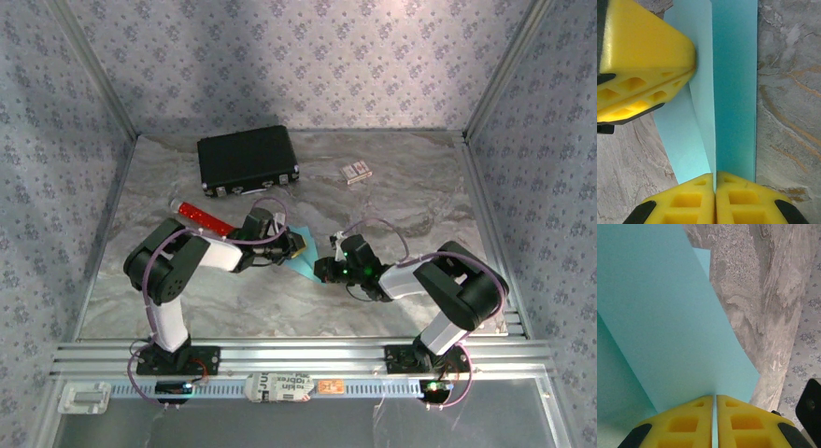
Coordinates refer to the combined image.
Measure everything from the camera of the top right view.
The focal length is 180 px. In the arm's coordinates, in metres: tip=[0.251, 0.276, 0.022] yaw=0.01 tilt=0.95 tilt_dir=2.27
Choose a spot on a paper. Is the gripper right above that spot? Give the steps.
Paper: at (734, 89)
Where the gripper would land: (725, 179)
Gap right in the image ~ 0.011 m
Gap up in the image ~ 0.047 m
Image right, in the arm's axes = (cos(yaw), sin(yaw)) = (cos(0.01), sin(0.01)) = (1.000, 0.010)
Image up, in the arm's axes = (-sin(yaw), cos(yaw)) = (-0.010, 1.000)
Move = gap right * image right + gap up * image up = 0.011 * (1.000, 0.010) + 0.047 * (-0.010, 1.000) = (0.011, 0.047) m
Goal = tip + move = (0.251, 0.276) + (0.011, 0.047) = (0.262, 0.323) m
Length of the move = sqrt(0.011**2 + 0.047**2) = 0.048 m
Lined up (within 0.02 m)? 0.048 >= 0.02, so no
